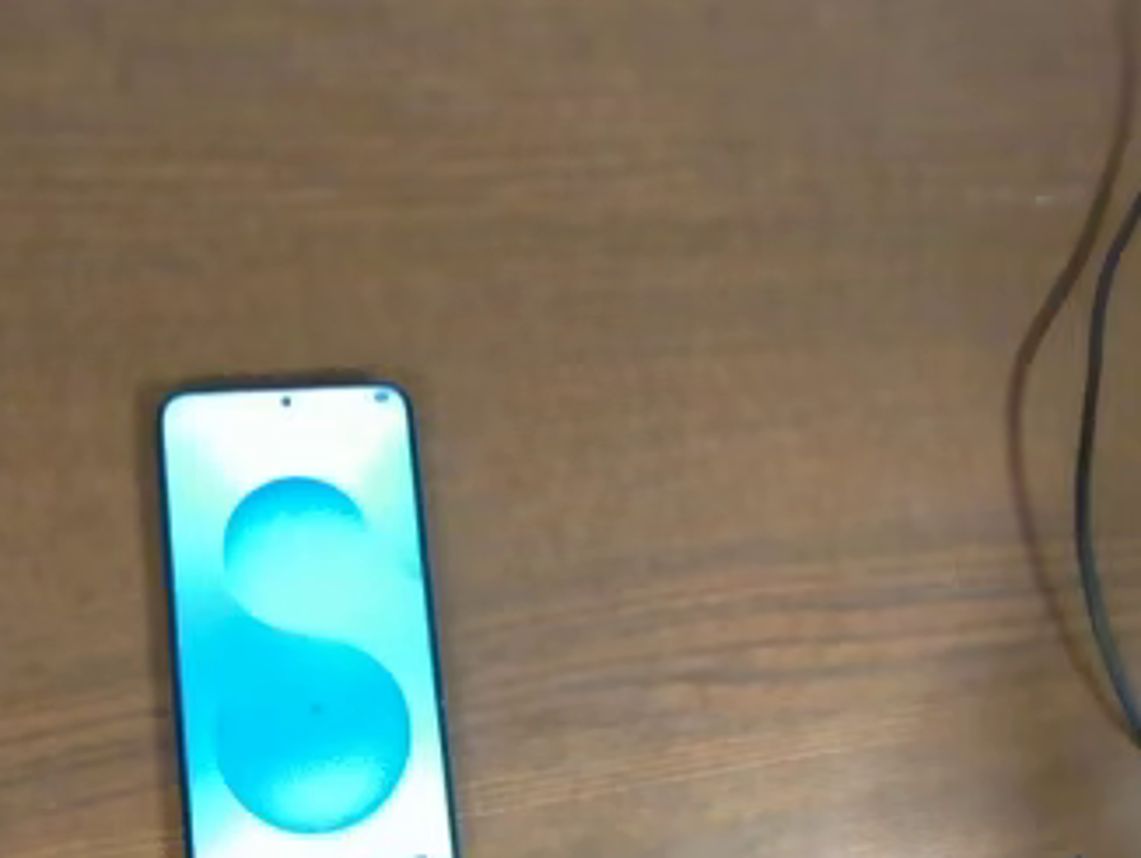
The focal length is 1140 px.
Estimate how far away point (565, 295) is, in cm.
37.6
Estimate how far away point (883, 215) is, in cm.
41.5
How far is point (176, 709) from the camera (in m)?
0.320
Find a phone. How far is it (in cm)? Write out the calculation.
Position in the image: (313, 744)
Edges: (176, 672), (434, 647)
Apparent span = √((434 - 176)² + (672 - 647)²) = 259 px
Actual span ≈ 7.3 cm
Depth = focal length × actual span / apparent span = 1140 × 7.3 / 259 = 32.1 cm
